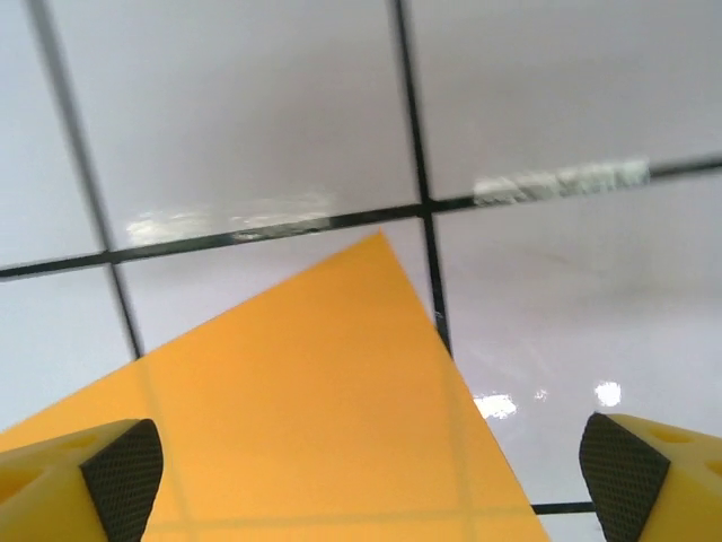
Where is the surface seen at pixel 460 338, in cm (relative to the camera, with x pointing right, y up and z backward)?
(3.0, -1.8, -13.2)

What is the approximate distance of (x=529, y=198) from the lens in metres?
0.12

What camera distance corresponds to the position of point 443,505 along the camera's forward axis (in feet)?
0.48

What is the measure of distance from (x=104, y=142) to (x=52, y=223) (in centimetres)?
3.2

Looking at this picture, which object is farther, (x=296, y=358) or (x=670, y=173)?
(x=296, y=358)

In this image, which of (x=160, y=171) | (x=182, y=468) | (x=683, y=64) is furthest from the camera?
(x=182, y=468)

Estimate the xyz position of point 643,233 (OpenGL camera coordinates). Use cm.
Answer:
(7.6, 1.1, -11.9)

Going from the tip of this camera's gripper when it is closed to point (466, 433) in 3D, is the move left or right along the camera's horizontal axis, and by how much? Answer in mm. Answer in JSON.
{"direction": "right", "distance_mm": 31}

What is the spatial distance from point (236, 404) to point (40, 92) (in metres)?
0.11

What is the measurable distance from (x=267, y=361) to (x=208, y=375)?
0.02m

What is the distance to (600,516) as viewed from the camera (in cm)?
8.7

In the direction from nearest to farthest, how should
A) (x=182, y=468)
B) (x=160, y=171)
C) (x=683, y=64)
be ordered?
(x=683, y=64)
(x=160, y=171)
(x=182, y=468)

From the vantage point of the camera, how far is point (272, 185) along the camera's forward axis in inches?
5.06

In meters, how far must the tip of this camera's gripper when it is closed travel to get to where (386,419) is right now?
0.05

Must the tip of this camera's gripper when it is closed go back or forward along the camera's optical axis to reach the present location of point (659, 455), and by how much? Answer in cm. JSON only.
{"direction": "back", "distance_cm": 2.3}

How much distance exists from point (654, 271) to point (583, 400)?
1.66 inches

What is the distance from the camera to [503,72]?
0.11 metres

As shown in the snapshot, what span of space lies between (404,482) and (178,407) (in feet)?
0.26

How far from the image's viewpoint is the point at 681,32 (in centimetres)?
10.7

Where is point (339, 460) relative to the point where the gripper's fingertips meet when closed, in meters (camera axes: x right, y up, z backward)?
(-0.009, -0.027, -0.054)

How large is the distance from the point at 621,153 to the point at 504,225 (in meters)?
0.03

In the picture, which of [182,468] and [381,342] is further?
[182,468]

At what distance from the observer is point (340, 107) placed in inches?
4.77

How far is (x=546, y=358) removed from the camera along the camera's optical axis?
0.428 ft

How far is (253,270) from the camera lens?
0.14m

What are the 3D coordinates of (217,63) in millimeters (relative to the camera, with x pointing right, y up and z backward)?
(-40, 59, -122)
